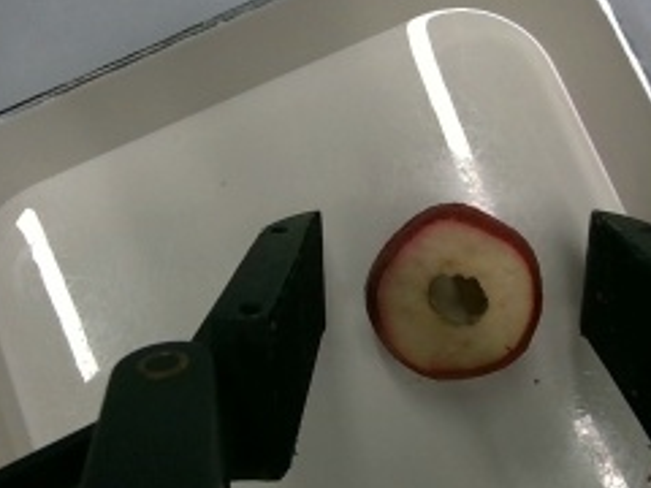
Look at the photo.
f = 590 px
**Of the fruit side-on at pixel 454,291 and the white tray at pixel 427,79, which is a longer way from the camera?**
The white tray.

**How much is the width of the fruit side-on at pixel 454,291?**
2.9 centimetres.

